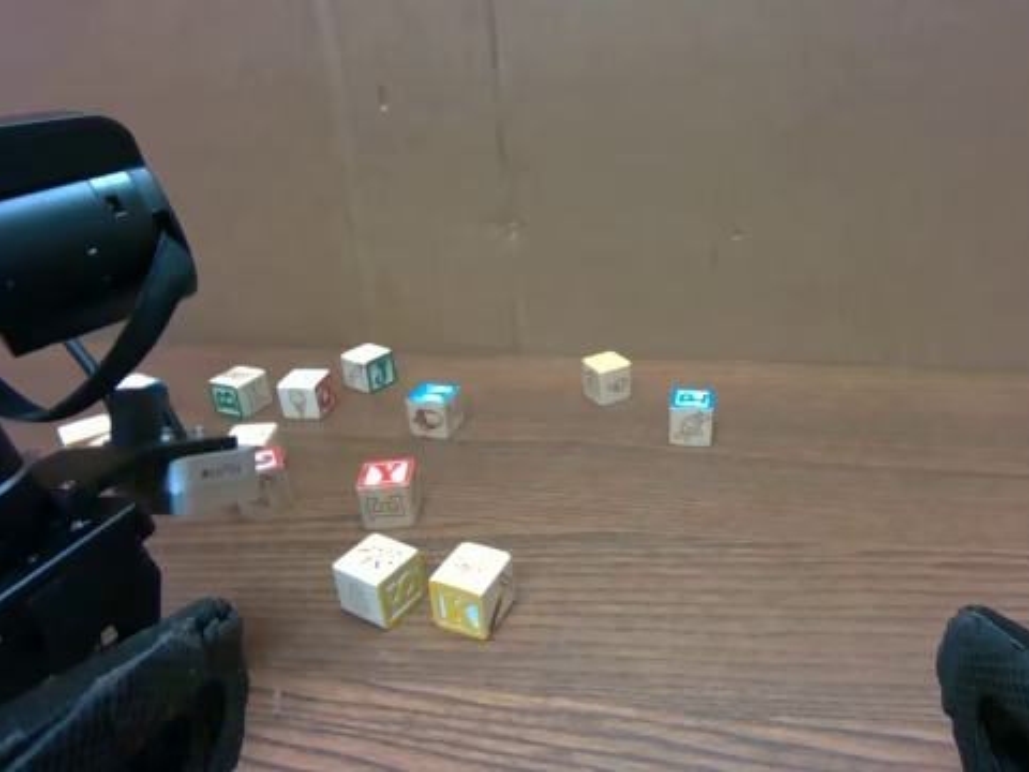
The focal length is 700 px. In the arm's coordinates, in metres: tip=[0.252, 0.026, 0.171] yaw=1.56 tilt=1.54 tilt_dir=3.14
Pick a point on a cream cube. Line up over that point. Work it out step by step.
Cream cube: at (380, 571)
Where the gripper would land: below the picture
Gap right in the picture ≈ -0.115 m
Gap up in the picture ≈ 0.190 m
Picture right, in the arm's axes = (cos(yaw), sin(yaw)) = (cos(1.56), sin(1.56)) = (0.011, 1.000)
Picture up, in the arm's axes = (-sin(yaw), cos(yaw)) = (-1.000, 0.011)
Move = gap right · picture right + gap up · picture up = -0.115 · (0.011, 1.000) + 0.190 · (-1.000, 0.011) = (-0.191, -0.113) m
Target = tip + move = (0.252, 0.026) + (-0.191, -0.113) = (0.061, -0.087) m
Distance to move = √((-0.191)² + (-0.113)²) = 0.222 m
Lined up before moving (within 0.02 m)? 0.222 ≥ 0.02, so no
